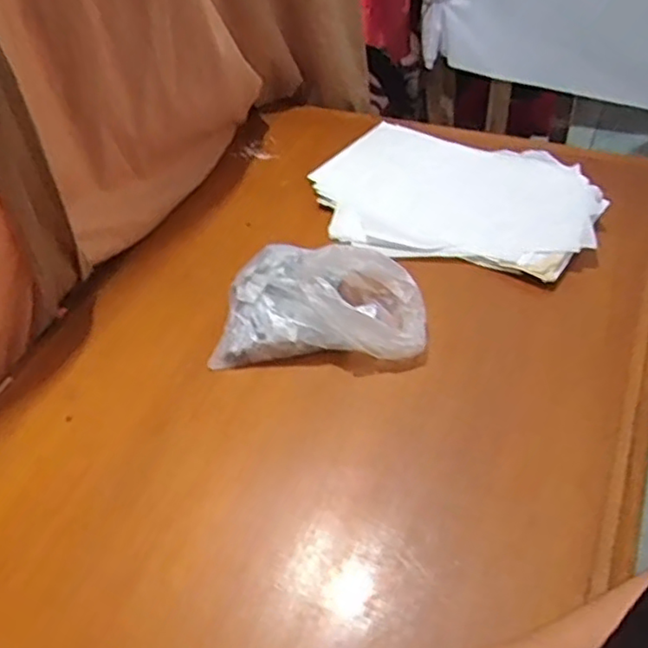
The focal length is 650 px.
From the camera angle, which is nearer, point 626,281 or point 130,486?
point 130,486

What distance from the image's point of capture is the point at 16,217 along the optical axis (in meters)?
0.780

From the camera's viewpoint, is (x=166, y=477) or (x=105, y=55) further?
(x=105, y=55)

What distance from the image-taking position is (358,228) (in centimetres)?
100.0

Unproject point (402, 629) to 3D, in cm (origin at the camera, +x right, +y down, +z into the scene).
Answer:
(7.5, 29.2, 62.6)

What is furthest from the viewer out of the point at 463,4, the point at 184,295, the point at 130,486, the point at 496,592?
the point at 463,4

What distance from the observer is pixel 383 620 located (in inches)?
24.89

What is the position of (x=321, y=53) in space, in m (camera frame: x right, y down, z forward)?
(-0.004, -0.504, 1.219)

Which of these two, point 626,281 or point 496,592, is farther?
point 626,281

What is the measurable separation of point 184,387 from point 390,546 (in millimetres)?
334

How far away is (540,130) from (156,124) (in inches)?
67.25

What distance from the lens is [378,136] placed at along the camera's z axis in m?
1.180

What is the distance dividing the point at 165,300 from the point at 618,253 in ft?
2.168

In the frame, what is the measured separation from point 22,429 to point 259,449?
0.986 ft

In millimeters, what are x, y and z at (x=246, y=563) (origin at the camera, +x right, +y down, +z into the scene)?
(-80, 246, 674)

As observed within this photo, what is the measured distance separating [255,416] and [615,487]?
0.417 metres

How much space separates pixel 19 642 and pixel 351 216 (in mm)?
687

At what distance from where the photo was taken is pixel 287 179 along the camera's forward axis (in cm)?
111.6

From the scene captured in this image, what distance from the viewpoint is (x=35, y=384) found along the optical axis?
86.9 centimetres

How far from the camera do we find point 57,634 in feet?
2.115

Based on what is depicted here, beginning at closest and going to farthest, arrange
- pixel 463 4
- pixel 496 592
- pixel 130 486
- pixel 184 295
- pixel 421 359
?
pixel 496 592
pixel 130 486
pixel 421 359
pixel 184 295
pixel 463 4

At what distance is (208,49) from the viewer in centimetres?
96.6

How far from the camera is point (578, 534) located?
68.0 cm
